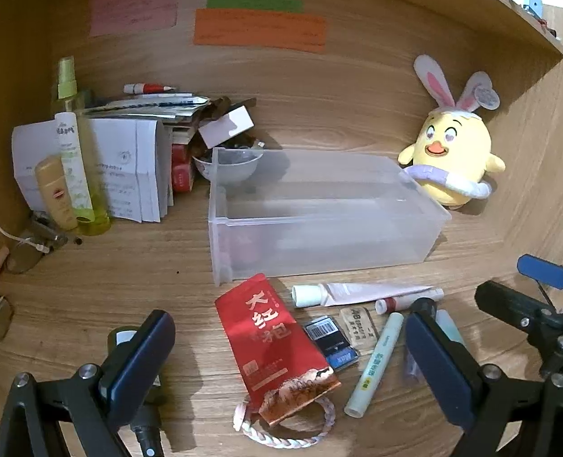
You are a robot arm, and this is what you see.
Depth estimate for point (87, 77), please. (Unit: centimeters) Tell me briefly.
Depth: 32.0 centimetres.
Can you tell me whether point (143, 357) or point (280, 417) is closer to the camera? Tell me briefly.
Point (143, 357), by the look of it.
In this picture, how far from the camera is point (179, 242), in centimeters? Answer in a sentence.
Its depth is about 30.7 centimetres.
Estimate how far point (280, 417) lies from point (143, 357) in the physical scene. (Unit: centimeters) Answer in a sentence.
My estimate is 10.8 centimetres.
